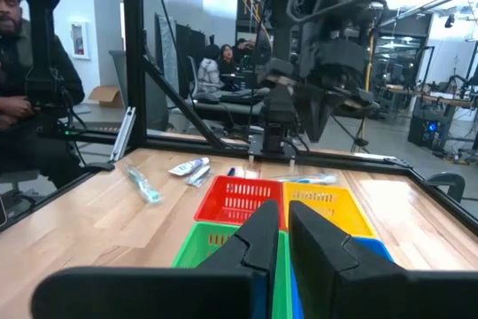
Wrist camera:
The sideways direction that takes the gripper away from the yellow basket at pixel (330, 199) is left.
For the yellow basket at pixel (330, 199) to get to the red basket at pixel (236, 195), it must be dragged across the image to the left.
